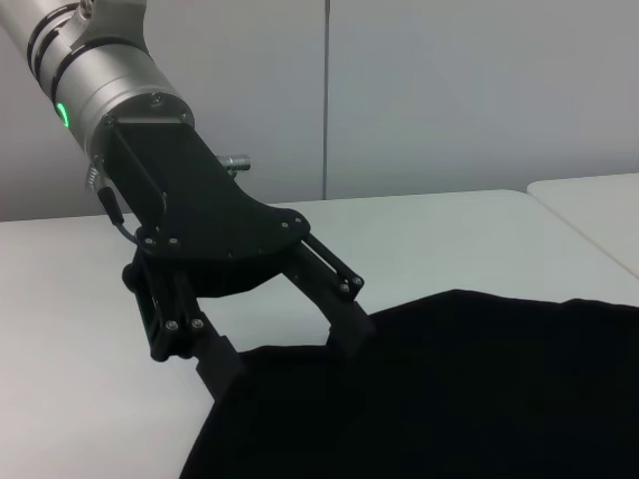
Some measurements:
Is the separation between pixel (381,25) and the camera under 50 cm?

no

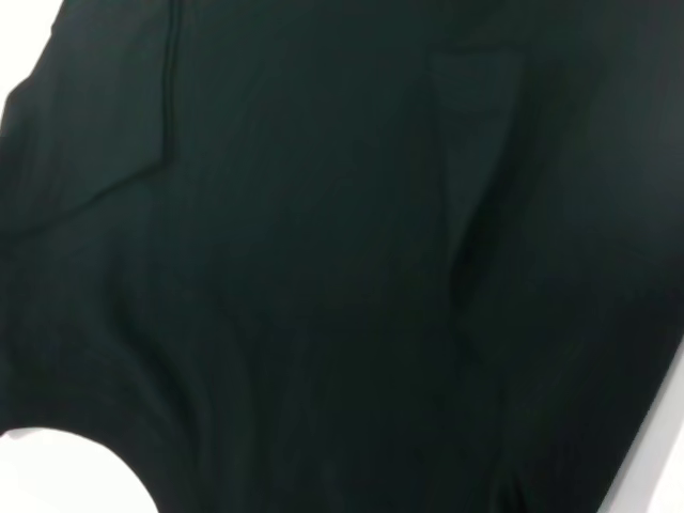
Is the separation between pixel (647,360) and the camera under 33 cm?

yes

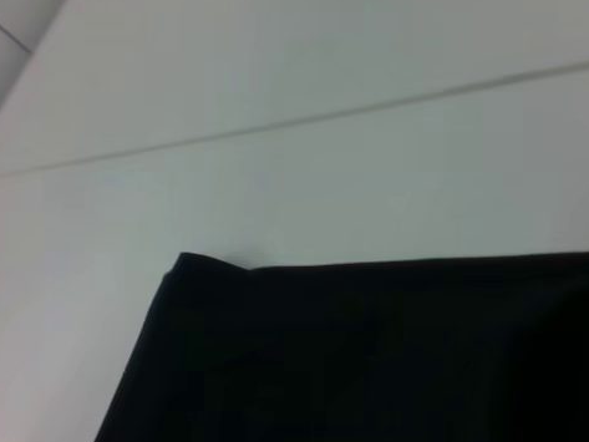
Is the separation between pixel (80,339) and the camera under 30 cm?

no

